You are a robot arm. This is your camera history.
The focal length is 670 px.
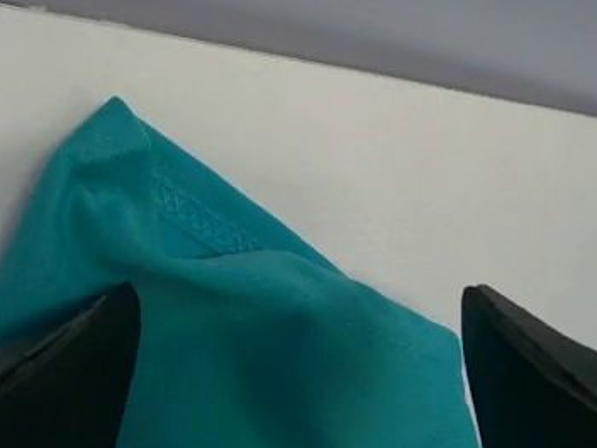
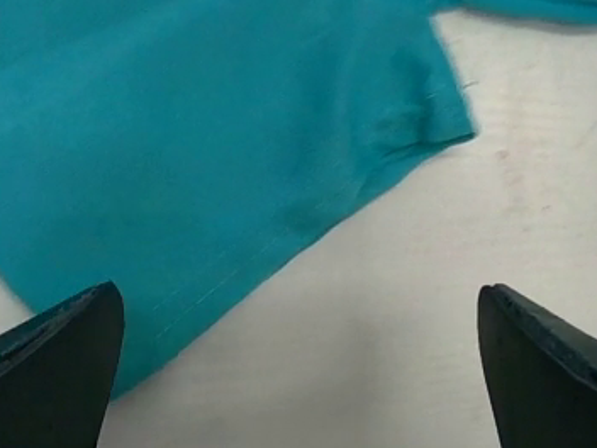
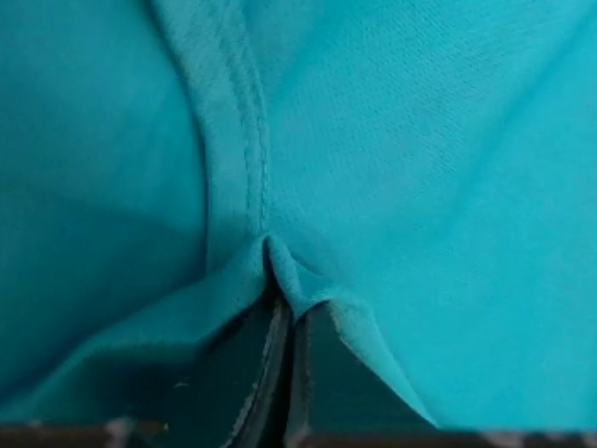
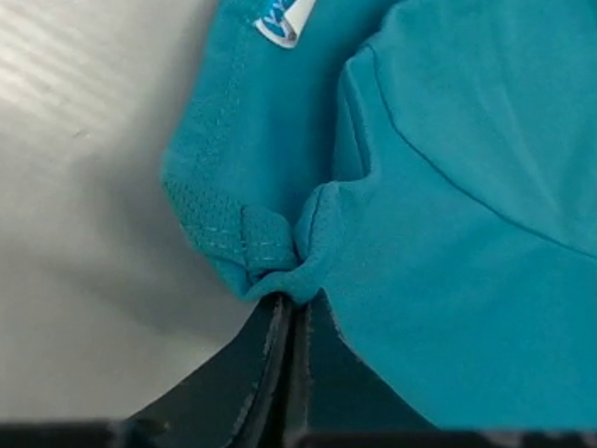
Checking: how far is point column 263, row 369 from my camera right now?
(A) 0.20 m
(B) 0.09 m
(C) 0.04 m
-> B
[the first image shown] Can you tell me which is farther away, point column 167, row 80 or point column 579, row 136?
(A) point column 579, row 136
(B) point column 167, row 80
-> A
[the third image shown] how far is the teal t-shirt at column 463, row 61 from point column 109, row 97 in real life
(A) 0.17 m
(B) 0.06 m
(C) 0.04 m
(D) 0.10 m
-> D
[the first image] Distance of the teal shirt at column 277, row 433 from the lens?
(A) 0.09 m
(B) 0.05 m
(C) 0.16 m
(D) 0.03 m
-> C
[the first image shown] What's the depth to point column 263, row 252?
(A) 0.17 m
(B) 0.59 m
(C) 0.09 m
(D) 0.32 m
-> A
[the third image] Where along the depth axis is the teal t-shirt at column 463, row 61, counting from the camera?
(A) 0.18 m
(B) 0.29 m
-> A
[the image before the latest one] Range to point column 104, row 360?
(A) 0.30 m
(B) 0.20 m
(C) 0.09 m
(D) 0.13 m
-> D
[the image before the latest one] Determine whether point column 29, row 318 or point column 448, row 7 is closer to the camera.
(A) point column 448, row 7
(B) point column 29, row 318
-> B
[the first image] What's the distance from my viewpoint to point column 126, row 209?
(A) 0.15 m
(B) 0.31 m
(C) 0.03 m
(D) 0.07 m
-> A
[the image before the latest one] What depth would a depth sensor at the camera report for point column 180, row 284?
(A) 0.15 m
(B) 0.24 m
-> A
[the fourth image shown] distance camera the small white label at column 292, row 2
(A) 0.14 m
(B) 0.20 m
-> B
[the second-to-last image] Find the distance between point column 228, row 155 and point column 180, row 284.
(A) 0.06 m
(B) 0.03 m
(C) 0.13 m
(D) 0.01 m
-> B
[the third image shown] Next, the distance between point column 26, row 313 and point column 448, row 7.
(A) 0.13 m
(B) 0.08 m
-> A
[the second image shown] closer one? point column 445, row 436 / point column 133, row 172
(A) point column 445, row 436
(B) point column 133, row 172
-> B
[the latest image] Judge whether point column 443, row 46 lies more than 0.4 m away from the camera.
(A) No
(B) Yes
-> A
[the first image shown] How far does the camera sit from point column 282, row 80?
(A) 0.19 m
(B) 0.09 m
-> A
